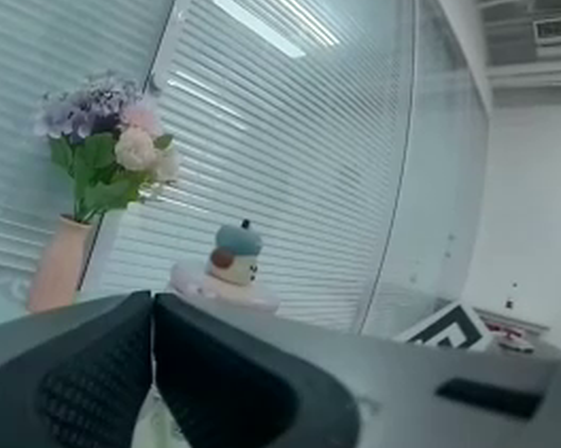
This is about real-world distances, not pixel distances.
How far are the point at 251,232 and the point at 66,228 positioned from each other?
273 millimetres

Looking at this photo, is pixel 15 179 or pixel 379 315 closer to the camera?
pixel 15 179

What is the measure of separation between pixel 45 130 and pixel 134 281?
1.127 feet

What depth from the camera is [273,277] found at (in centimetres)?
86.3

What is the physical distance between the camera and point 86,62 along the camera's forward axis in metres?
0.38

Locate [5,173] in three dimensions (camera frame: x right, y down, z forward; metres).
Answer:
(-0.381, -0.053, 0.338)

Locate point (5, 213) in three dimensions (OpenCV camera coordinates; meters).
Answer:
(-0.385, 0.007, 0.352)

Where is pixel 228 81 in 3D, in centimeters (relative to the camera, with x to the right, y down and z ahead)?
(-9.4, -29.0, 61.5)

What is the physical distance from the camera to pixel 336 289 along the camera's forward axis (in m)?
1.14

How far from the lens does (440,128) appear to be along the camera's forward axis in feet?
5.68

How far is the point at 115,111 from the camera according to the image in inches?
11.82

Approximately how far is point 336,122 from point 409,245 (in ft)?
2.73

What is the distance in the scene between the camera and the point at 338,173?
1.00 metres

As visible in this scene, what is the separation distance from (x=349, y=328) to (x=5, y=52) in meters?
1.35

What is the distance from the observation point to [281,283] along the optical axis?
2.948ft

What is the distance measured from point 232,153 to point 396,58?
0.94 m

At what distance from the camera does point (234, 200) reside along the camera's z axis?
27.49 inches

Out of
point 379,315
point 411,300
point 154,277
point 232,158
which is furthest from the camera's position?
point 411,300

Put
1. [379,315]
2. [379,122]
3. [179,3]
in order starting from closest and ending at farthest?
[179,3]
[379,122]
[379,315]

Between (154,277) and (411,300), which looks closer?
(154,277)

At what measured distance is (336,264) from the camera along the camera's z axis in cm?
109.9

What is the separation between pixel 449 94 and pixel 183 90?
182.2 centimetres
